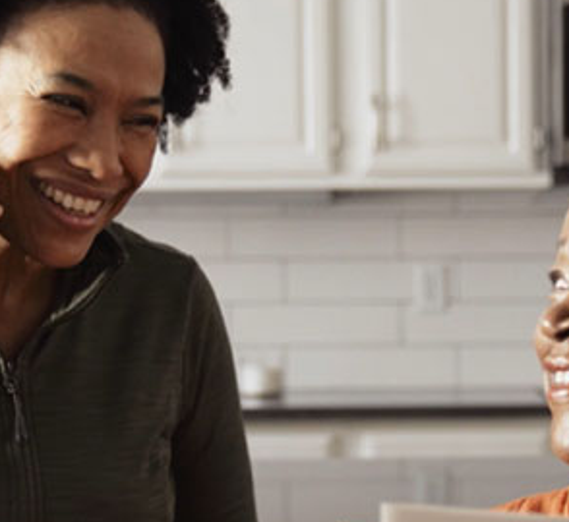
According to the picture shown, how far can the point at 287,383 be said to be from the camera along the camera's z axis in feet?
13.2

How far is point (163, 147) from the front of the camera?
4.49 ft

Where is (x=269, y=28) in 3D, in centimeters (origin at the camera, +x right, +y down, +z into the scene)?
(-4, -59, 373)

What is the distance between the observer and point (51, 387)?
3.81ft

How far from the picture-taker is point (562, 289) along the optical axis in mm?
1099

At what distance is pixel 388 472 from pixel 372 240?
1956 millimetres

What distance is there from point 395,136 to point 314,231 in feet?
1.41

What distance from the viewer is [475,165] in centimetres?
373

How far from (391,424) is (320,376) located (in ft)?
1.90

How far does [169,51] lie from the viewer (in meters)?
1.30

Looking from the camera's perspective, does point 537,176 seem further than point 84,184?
Yes

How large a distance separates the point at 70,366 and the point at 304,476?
4.35ft

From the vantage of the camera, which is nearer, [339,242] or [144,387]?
[144,387]

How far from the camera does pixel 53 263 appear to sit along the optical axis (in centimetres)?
114

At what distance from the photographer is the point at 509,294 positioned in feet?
13.3

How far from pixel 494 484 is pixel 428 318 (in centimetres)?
231

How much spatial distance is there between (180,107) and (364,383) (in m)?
2.72

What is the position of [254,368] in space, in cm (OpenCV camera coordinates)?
(-8, 27, 366)

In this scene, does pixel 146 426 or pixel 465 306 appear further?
pixel 465 306

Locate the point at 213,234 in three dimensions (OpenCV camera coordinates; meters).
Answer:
(-0.20, -0.07, 4.02)

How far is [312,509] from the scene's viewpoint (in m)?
1.76
